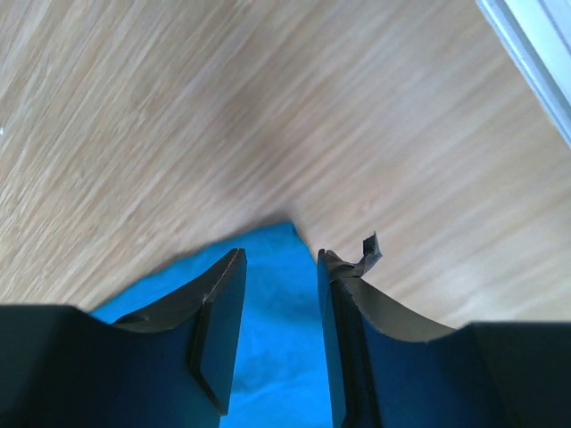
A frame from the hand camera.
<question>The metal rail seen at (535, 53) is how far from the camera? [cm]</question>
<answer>I'd estimate 13.9 cm.</answer>
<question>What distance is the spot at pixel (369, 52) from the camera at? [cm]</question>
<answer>It's about 14.1 cm away.</answer>
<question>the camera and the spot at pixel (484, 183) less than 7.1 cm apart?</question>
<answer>no</answer>
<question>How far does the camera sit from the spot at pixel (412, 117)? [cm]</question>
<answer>15.3 cm.</answer>
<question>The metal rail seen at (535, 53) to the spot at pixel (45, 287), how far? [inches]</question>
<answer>I get 11.3 in.</answer>
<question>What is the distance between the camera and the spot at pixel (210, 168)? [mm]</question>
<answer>171 mm, roughly.</answer>
